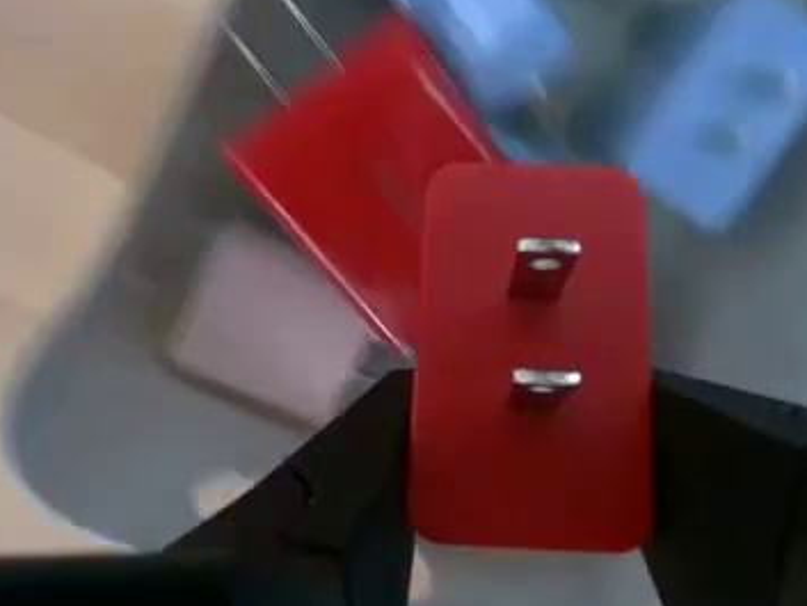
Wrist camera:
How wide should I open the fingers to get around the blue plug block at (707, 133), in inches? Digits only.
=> 1.1
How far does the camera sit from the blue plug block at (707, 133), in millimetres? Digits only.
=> 152
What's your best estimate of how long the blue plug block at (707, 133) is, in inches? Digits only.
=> 1.9
